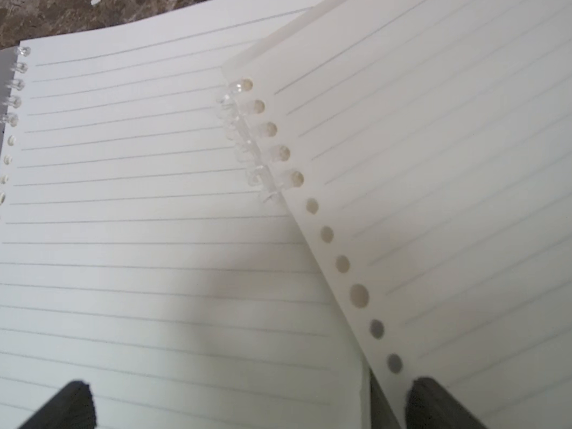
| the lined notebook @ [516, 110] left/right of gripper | right |
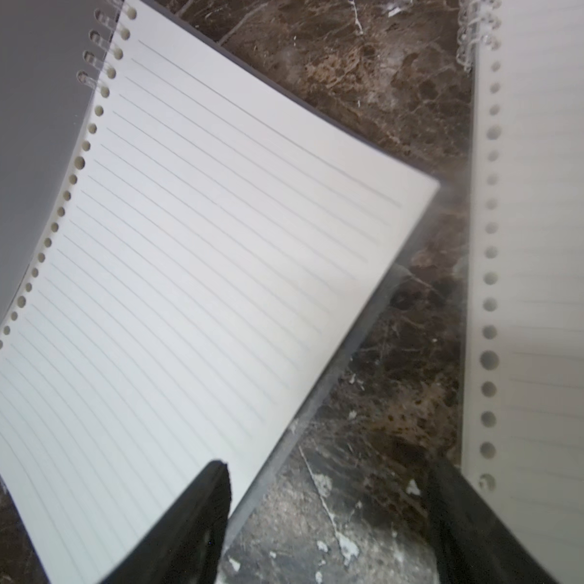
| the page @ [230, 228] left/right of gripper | left |
